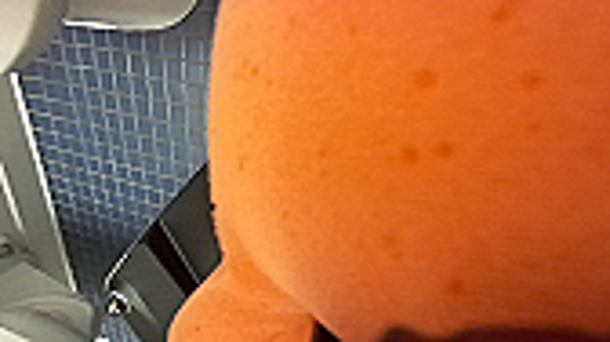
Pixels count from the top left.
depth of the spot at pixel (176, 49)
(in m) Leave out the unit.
0.701
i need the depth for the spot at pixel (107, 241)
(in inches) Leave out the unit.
42.8
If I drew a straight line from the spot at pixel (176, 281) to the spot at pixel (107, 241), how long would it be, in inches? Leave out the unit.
26.4
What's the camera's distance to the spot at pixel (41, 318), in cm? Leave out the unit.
88.3
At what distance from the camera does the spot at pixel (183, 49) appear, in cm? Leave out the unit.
69.4
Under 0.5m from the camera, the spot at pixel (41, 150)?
no
